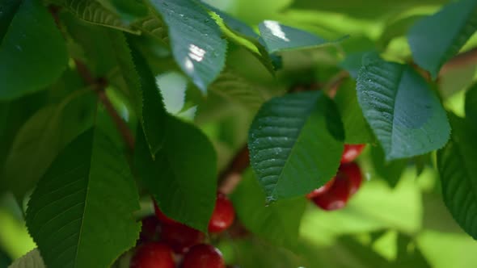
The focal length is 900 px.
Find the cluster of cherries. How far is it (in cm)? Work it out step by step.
Location: (340, 182)
Opposite edges: (322, 208), (365, 144)
Apparent span = sqrt((365 - 322)^2 + (208 - 144)^2) = 77 px
Actual span ≈ 4.3 cm
Distance = focal length * actual span / apparent span = 900 * 4.3 / 77 = 50.3 cm
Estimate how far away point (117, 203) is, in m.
0.409
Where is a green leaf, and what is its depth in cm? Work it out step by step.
Location: (181, 173)
Opposite edges: (167, 117), (198, 229)
Apparent span = sqrt((198 - 167)^2 + (229 - 117)^2) = 116 px
Actual span ≈ 5.5 cm
Distance = focal length * actual span / apparent span = 900 * 5.5 / 116 = 42.7 cm
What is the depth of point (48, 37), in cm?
37.1
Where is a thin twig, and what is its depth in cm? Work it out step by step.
Location: (99, 89)
Opposite edges: (48, 6), (132, 148)
Apparent span = sqrt((132 - 48)^2 + (148 - 6)^2) = 165 px
Actual span ≈ 9.1 cm
Distance = focal length * actual span / apparent span = 900 * 9.1 / 165 = 49.6 cm
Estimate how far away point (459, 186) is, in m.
0.420
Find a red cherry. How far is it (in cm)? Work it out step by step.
Location: (180, 236)
Opposite edges: (161, 233), (203, 240)
Apparent span = sqrt((203 - 161)^2 + (240 - 233)^2) = 43 px
Actual span ≈ 2.2 cm
Distance = focal length * actual span / apparent span = 900 * 2.2 / 43 = 46.0 cm
